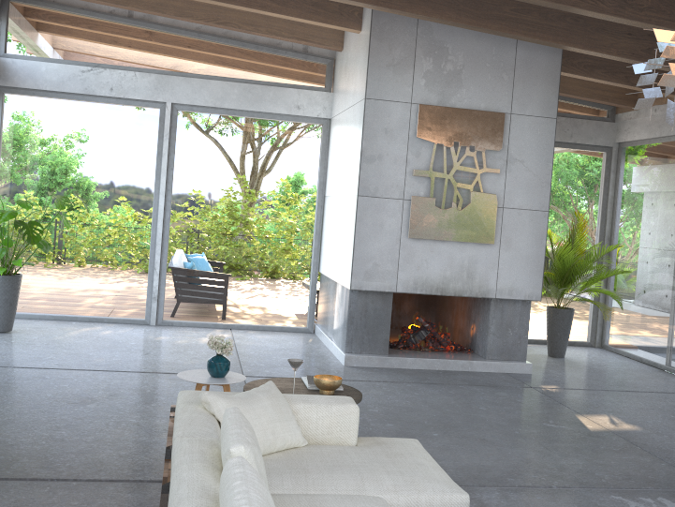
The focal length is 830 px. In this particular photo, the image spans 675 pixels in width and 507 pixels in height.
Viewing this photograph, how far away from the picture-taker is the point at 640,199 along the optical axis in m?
10.3

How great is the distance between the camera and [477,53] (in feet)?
27.5

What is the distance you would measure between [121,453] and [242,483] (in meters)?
2.61

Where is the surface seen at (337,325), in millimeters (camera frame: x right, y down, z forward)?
(1, 780, 9005)

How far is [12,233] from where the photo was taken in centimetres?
910

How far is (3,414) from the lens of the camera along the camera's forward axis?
566 cm

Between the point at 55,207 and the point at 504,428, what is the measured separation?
20.0ft

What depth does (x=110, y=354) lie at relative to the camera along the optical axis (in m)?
8.04

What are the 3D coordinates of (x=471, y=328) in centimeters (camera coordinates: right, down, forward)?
(150, 84, 926)

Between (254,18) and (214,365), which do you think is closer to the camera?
(214,365)

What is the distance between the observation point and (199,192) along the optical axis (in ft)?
33.2

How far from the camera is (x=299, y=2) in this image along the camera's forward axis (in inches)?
335

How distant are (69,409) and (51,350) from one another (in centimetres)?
224

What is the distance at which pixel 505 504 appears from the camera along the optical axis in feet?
15.1

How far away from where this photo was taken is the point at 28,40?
31.8 ft

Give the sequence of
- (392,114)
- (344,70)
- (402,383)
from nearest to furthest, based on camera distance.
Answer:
(402,383) → (392,114) → (344,70)

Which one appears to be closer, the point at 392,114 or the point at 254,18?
the point at 392,114

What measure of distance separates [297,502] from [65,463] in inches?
74.2

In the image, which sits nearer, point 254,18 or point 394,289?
point 394,289

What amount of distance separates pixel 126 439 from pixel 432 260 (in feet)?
13.2

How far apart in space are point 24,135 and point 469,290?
545 centimetres

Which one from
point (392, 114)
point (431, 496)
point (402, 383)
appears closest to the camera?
point (431, 496)

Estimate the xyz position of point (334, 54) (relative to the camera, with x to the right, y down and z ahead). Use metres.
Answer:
(-0.03, -2.47, 10.30)
